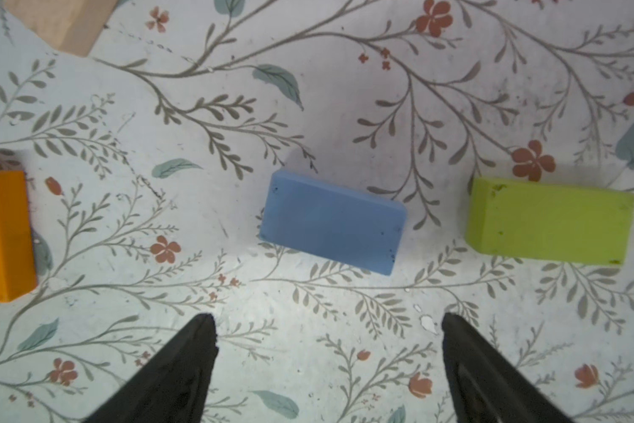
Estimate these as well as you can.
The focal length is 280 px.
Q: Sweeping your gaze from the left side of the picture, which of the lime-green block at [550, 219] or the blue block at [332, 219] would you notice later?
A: the lime-green block
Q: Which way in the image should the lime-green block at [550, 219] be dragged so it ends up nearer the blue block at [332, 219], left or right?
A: left
